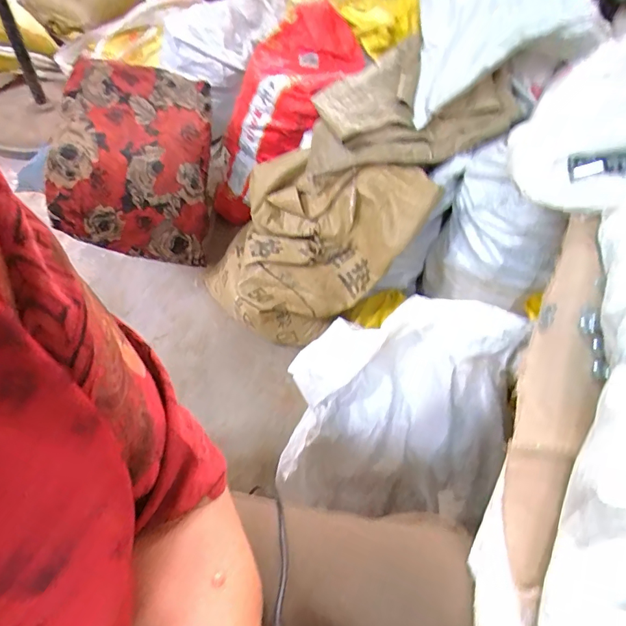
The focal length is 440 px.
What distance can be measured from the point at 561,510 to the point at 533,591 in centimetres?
5.5

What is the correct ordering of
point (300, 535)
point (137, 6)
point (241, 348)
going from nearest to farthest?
point (300, 535)
point (241, 348)
point (137, 6)

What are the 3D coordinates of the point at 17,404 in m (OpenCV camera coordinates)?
(-0.113, 0.035, 0.169)

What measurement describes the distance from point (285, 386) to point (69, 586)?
0.74 meters

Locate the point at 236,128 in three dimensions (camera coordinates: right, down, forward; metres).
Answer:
(-0.172, -0.415, 0.994)

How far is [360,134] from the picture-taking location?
75.1cm

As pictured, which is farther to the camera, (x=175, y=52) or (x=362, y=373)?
(x=175, y=52)

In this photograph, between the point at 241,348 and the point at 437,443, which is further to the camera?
the point at 241,348

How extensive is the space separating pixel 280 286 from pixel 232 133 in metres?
0.41

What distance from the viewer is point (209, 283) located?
102.8 centimetres

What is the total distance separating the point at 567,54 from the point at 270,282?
65.1cm

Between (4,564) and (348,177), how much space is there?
28.51 inches

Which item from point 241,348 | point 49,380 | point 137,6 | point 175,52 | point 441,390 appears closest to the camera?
point 49,380

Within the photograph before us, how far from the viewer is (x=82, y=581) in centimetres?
18.1

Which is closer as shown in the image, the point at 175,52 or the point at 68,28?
the point at 175,52

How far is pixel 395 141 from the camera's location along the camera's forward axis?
0.76 metres

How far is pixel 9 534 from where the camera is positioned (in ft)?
0.54

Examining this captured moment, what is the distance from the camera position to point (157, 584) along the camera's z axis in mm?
260

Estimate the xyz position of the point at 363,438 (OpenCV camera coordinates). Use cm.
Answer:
(6.9, 17.0, 59.9)

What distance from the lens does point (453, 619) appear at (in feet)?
0.93

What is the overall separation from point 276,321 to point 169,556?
0.64m

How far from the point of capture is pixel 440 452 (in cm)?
57.8

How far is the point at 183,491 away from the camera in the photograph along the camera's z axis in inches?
11.12
